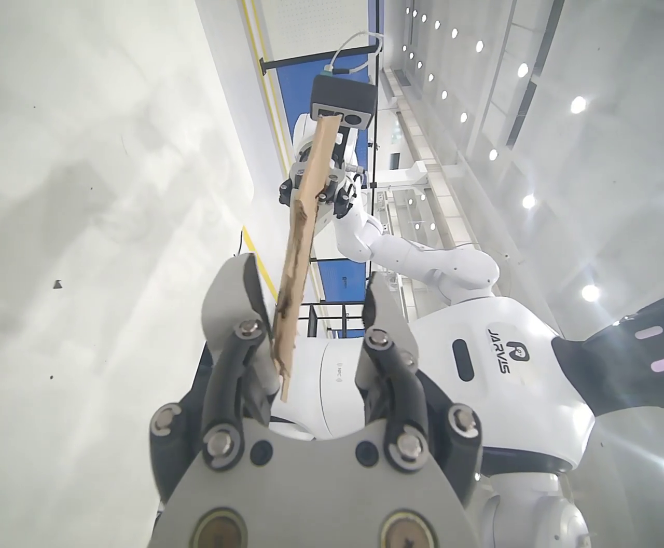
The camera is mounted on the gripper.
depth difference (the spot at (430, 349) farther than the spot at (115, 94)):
17 cm
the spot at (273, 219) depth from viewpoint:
267 cm
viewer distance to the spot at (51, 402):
20 cm
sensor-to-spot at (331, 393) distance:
48 cm
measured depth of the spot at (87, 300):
24 cm
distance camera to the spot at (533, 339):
38 cm
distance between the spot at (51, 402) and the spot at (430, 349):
50 cm
